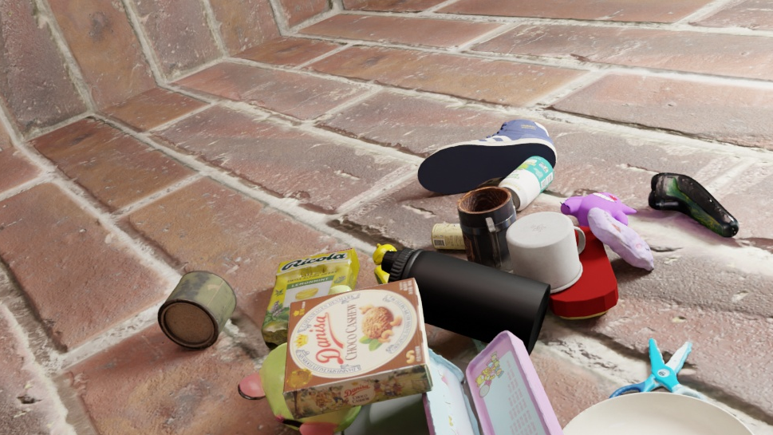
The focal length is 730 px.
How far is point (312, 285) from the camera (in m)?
1.020
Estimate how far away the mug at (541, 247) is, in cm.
89.1
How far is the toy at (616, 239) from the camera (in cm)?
93.7
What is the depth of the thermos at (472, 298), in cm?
86.5
